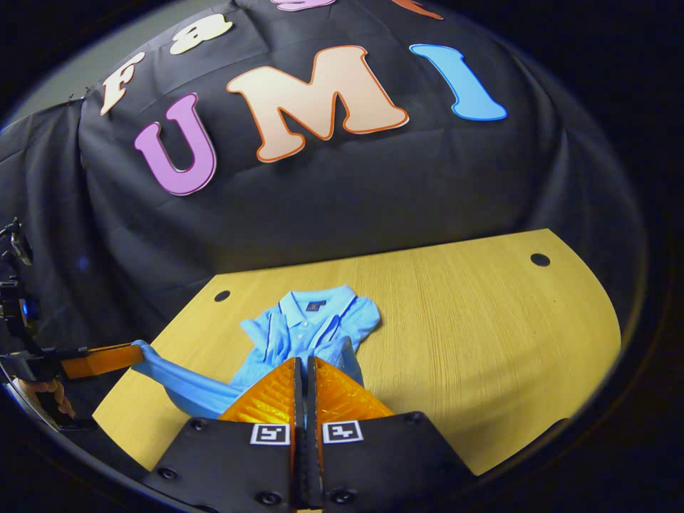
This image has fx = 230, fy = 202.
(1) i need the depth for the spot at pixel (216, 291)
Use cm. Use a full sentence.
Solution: The distance from the camera to the spot at pixel (216, 291) is 57.8 centimetres.
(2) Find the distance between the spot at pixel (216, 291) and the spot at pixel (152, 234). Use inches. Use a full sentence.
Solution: distance from the spot at pixel (216, 291) to the spot at pixel (152, 234) is roughly 12.1 inches
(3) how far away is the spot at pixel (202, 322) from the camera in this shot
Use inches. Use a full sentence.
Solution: The range from the camera to the spot at pixel (202, 322) is 17.6 inches.
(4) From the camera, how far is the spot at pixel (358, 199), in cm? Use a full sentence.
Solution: Looking through the camera, the spot at pixel (358, 199) is about 50.9 centimetres away.
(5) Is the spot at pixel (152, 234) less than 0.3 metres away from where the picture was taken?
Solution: no
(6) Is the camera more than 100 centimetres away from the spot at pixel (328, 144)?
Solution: no
